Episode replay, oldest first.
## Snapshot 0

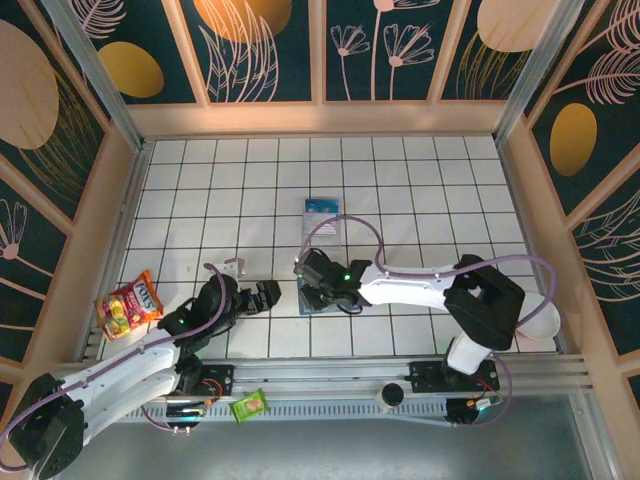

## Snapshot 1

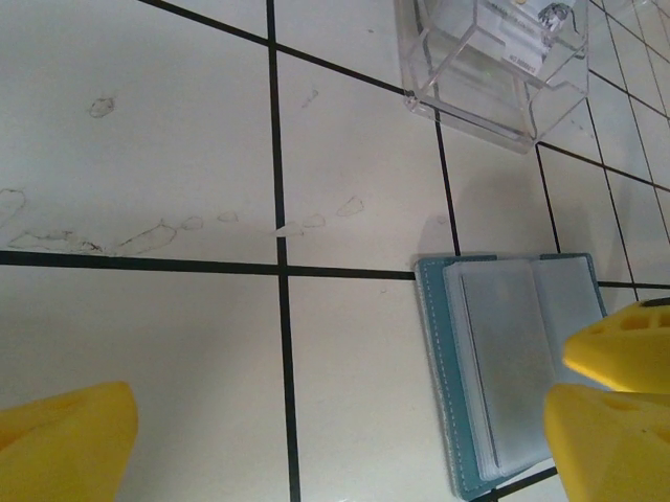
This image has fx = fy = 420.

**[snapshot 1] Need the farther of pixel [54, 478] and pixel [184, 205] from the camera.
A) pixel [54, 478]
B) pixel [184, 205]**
B) pixel [184, 205]

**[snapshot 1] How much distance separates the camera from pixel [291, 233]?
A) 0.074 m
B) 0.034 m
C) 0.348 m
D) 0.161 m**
D) 0.161 m

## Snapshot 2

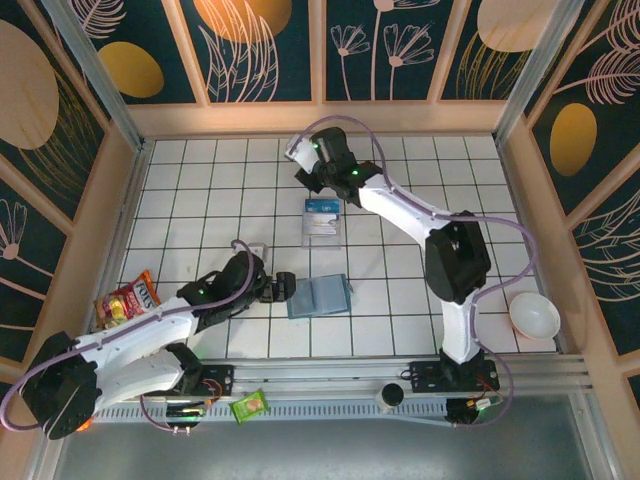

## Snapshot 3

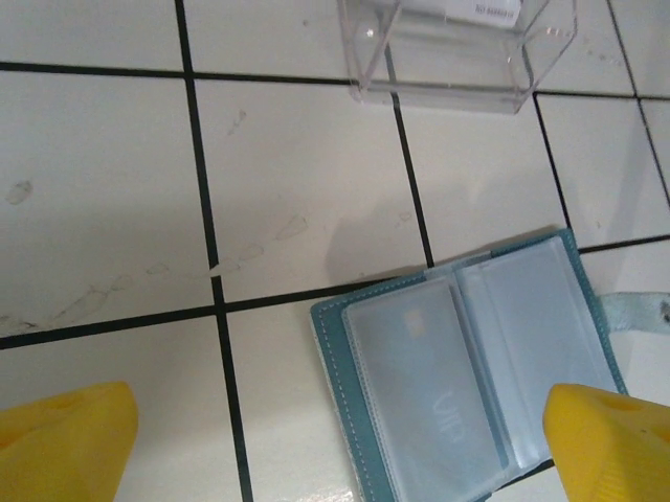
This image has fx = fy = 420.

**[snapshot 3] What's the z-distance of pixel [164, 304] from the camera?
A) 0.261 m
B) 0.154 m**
B) 0.154 m

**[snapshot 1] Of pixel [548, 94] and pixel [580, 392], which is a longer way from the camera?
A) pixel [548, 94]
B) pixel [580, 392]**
A) pixel [548, 94]

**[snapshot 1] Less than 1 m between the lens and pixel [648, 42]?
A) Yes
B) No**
A) Yes

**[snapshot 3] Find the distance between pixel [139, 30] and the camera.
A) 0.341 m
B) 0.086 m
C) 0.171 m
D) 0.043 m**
C) 0.171 m

